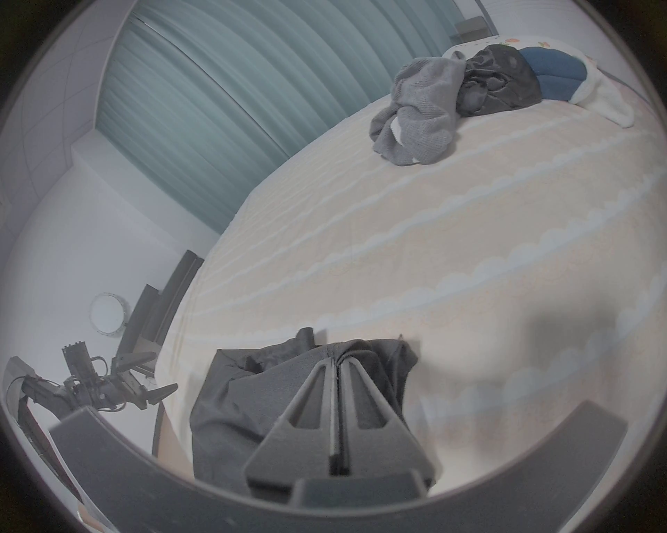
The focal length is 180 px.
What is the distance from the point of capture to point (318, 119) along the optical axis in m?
1.125

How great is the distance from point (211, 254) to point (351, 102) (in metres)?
1.360

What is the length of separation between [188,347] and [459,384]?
1.895ft

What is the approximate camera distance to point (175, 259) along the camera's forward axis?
1850 mm

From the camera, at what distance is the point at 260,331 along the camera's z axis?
0.728 ft

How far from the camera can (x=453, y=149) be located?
7.31 inches

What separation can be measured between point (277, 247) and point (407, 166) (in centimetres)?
25.9

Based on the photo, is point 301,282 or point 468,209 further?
point 301,282

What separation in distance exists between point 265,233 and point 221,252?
408 millimetres

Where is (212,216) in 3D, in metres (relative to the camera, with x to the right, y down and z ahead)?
(-1.595, -0.662, 2.052)

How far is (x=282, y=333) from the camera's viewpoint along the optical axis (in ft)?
0.639

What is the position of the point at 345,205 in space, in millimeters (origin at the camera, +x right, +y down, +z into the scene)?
(18, -94, 265)

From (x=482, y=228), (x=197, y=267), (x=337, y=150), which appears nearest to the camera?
(x=482, y=228)

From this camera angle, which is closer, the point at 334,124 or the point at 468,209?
the point at 468,209

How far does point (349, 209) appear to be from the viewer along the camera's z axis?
25.0 cm

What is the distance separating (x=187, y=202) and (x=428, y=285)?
8.968ft

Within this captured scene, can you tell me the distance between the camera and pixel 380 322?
0.441 feet

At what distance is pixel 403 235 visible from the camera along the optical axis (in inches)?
6.55

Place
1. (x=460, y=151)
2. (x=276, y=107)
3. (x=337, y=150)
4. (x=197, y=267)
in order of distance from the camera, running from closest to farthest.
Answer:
(x=460, y=151), (x=337, y=150), (x=276, y=107), (x=197, y=267)

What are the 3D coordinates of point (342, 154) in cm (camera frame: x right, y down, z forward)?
(2.5, -30.1, 43.4)

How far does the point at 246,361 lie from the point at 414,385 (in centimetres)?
16.6

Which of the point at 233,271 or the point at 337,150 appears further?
the point at 337,150

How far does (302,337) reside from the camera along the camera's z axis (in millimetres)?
145
